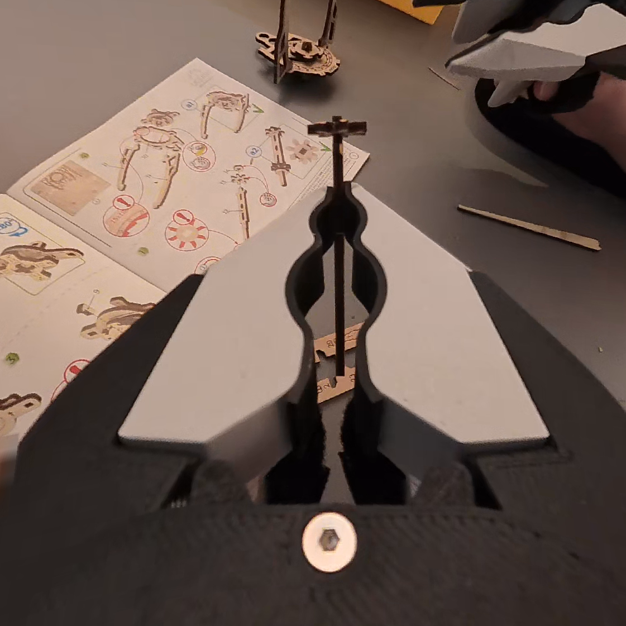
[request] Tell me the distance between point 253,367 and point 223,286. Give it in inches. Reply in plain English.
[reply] approx 0.9 inches
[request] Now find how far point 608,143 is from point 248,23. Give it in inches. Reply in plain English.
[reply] I get 11.2 inches.
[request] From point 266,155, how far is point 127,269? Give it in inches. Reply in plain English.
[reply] approx 4.3 inches
